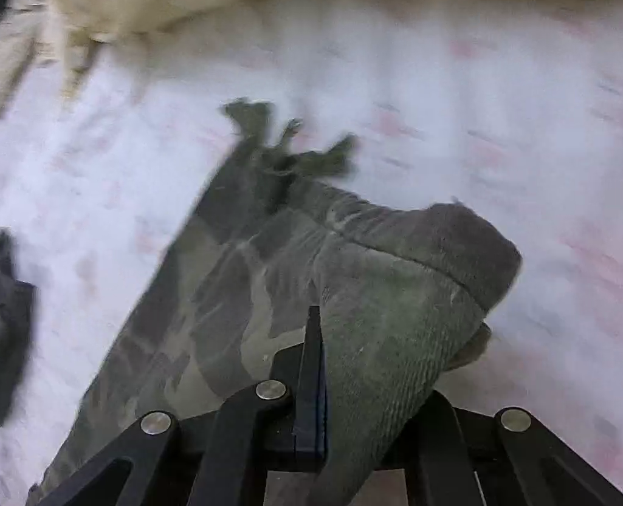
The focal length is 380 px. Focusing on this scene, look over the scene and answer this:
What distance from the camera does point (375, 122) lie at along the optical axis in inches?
8.93

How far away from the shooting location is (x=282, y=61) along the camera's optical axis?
0.279m

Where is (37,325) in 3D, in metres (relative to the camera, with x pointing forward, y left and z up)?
(0.410, 0.378, -0.107)

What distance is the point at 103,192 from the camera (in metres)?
0.366

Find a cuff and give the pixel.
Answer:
(413, 297)

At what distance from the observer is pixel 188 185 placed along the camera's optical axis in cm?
29.1

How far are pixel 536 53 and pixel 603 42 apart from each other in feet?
0.176

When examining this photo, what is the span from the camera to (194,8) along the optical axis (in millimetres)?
340

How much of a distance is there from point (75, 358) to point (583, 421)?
0.445 metres

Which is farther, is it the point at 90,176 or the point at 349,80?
the point at 90,176

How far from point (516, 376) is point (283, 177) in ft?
0.596

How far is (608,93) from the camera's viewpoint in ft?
0.519

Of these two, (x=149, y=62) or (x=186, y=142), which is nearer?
(x=186, y=142)

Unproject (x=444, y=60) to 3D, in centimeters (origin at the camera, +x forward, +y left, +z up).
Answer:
(20.9, -8.5, 12.4)

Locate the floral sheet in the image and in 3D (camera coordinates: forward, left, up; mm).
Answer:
(595, 181), at (157, -152, 35)

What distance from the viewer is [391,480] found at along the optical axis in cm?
18.0

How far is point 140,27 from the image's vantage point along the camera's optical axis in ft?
1.251

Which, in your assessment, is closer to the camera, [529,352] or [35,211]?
[529,352]

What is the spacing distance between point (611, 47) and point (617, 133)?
0.071m
